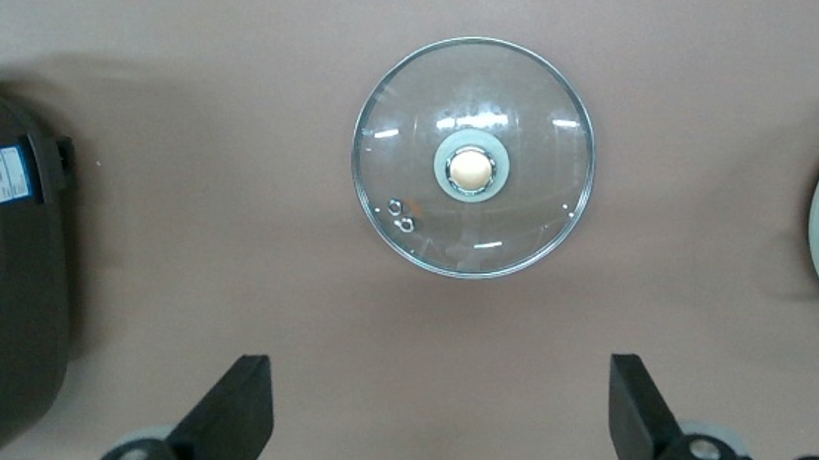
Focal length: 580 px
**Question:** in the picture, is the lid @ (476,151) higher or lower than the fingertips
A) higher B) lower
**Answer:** A

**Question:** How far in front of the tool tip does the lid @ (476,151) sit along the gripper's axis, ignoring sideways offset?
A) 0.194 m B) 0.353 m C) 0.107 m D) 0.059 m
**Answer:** B

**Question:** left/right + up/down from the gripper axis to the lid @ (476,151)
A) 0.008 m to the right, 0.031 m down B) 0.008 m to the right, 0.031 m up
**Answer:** B

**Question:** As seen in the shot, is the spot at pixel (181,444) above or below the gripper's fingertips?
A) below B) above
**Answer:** A

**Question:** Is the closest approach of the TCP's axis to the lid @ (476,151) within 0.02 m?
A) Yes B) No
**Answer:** B

